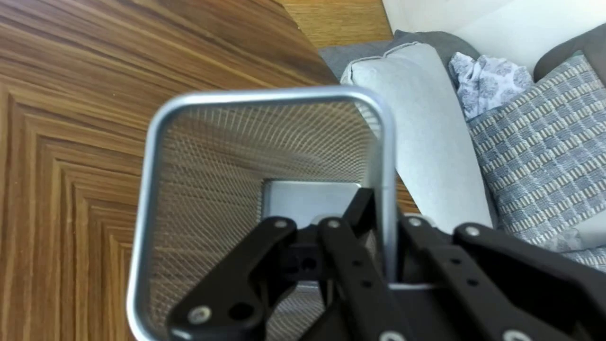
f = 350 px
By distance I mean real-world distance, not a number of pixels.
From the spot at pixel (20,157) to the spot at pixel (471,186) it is 76.3 cm.
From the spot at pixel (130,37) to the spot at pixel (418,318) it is 21.8 cm.
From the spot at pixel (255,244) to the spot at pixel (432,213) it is 60.5 cm.
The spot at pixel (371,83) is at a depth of 63.8 cm.
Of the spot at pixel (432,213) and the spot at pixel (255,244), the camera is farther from the spot at pixel (432,213).
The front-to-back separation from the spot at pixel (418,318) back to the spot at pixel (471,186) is 66.4 cm.
